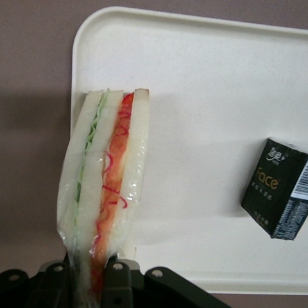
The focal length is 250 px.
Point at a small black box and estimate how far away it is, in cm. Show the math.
Location: (287, 188)
Edge pixels: (265, 231), (300, 151)
Size in the image = sqrt((300 - 265)^2 + (231 - 151)^2) = 87 px
Actual size ≈ 7.0 cm
Distance from the camera = focal length * actual size / size in the image = 250 * 7.0 / 87 = 20.1 cm
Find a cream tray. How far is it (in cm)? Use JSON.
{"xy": [209, 77], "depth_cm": 21.3}
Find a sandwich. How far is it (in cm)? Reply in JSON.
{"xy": [103, 186], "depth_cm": 12.7}
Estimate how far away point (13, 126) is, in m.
0.219
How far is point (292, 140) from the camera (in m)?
0.235
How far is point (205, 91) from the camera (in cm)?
21.7
